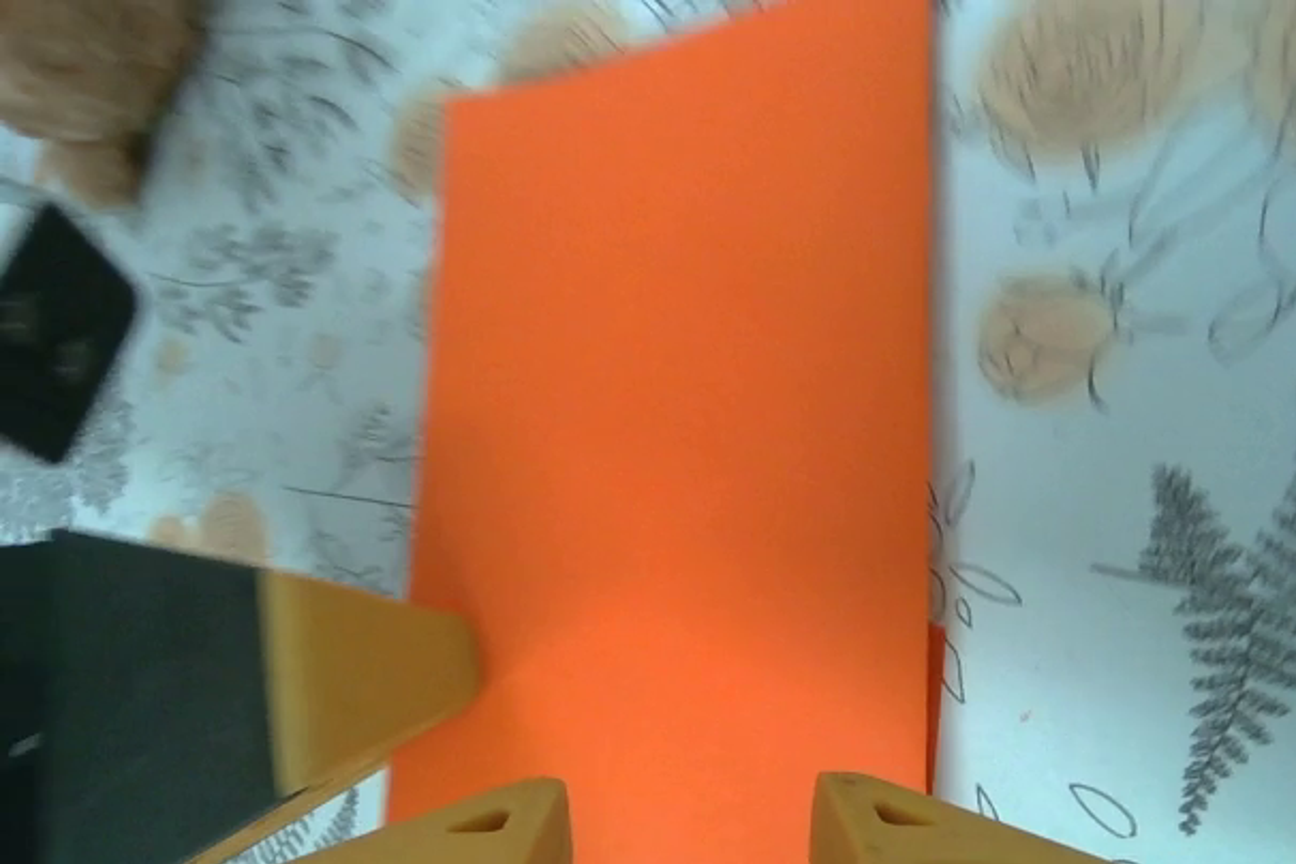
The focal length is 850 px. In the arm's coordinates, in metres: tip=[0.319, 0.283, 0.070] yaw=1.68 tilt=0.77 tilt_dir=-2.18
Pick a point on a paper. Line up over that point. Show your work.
Paper: at (685, 471)
Going straight down, the gripper lands at: (885, 726)
Error right in the image ≈ -0.037 m
Error up in the image ≈ 0.043 m
Image right, in the arm's axes = (cos(yaw), sin(yaw)) = (cos(1.68), sin(1.68)) = (-0.109, 0.994)
Image up, in the arm's axes = (-sin(yaw), cos(yaw)) = (-0.994, -0.109)
Move = error right × image right + error up × image up = -0.037 × (-0.109, 0.994) + 0.043 × (-0.994, -0.109) = (-0.039, -0.041) m
Target = tip + move = (0.319, 0.283) + (-0.039, -0.041) = (0.280, 0.242) m
Distance to move = √((-0.039)² + (-0.041)²) = 0.057 m
Lined up before the move (within 0.02 m)? 0.057 ≥ 0.02, so no
